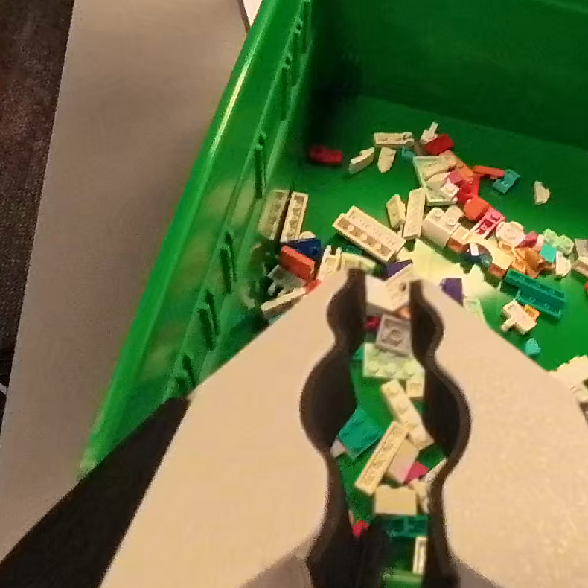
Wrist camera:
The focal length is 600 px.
- From where this photo was taken, how far away is the spot at pixel <106, 554>, in centimeters?
- 7.3 cm
- The green bin at <451, 18> is how far from the camera, in centimeters?
- 31.1 cm
- Would you say the spot at pixel <257, 76> is behind the spot at pixel <554, 47>, depth-wise, from the camera's view?
- No
- What is the depth value of the spot at pixel <366, 208>, in centimeters?
- 31.1 cm
